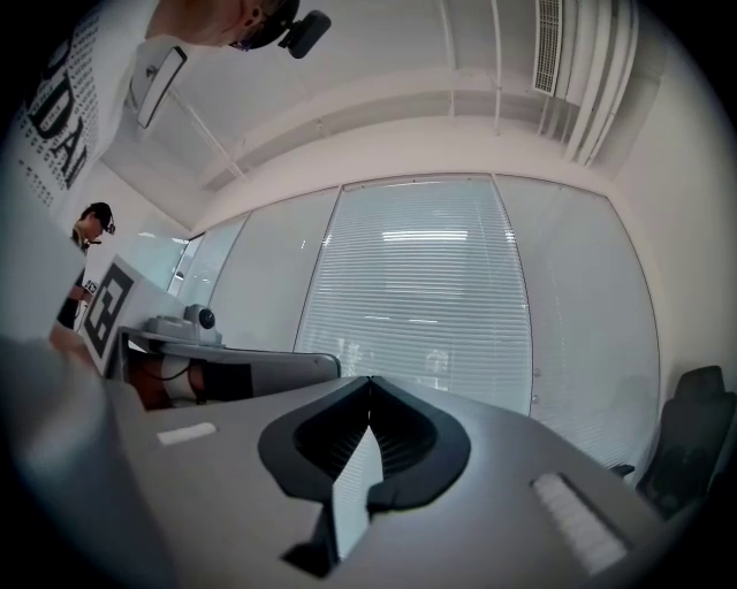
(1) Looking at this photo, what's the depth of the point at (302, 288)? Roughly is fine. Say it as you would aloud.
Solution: nine hundred thirty-five millimetres
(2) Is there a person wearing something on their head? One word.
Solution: Yes
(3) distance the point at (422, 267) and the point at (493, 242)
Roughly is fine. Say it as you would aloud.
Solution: three hundred ninety-six millimetres
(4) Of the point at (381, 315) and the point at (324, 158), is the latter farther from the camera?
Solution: yes
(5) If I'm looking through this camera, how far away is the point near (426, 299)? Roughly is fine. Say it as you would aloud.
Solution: seven hundred forty-two millimetres
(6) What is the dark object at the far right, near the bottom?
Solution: It is a dark office chair.
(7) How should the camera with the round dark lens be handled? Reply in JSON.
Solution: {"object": "camera", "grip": "hold it gently by its body or base", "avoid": "touching the lens or forcing the head to turn"}
